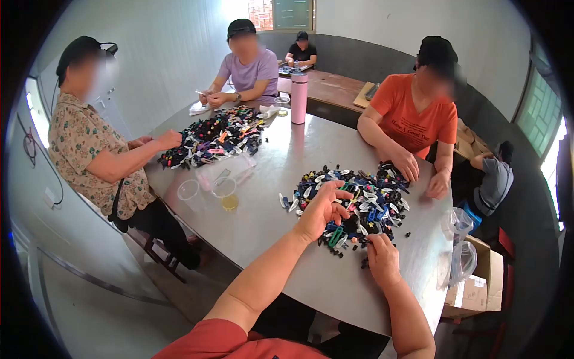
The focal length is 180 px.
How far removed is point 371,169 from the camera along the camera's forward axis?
0.608 meters

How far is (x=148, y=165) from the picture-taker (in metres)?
0.638

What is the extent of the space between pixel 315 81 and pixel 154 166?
1.811 m

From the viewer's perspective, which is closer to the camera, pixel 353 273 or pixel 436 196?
pixel 353 273

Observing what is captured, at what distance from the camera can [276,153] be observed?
2.171ft

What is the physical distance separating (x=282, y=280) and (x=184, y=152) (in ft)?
2.018

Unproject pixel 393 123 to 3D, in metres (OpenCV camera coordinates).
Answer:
(0.450, -0.257, 0.688)

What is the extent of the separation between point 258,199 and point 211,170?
0.209 m

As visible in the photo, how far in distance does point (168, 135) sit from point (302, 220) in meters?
0.578

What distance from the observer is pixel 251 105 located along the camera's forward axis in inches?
36.69

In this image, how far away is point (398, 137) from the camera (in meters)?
0.733

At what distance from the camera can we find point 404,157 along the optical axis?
540mm

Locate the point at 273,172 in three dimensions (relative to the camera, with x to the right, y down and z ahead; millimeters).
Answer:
(-58, -30, 595)

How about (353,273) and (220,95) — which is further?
(220,95)

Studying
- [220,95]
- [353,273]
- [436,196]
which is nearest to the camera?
[353,273]

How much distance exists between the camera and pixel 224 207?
50.6cm

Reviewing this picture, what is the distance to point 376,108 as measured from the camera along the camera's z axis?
0.690 m

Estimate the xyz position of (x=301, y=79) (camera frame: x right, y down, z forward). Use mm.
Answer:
(40, -396, 635)

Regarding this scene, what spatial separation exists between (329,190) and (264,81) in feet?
2.951

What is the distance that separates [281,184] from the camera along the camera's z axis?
1.840ft

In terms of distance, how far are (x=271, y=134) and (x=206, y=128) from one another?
11.32 inches

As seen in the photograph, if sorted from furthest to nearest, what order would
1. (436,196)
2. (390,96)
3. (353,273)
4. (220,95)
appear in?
(220,95) → (390,96) → (436,196) → (353,273)

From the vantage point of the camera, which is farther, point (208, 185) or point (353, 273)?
point (208, 185)
